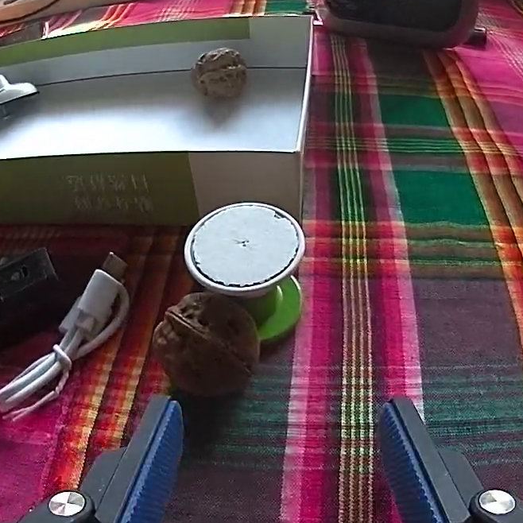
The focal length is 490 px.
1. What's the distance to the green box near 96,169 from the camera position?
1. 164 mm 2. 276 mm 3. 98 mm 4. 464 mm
1.
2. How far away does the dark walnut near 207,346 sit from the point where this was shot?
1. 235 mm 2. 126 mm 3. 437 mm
2.
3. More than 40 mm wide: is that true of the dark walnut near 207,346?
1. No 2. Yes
1.
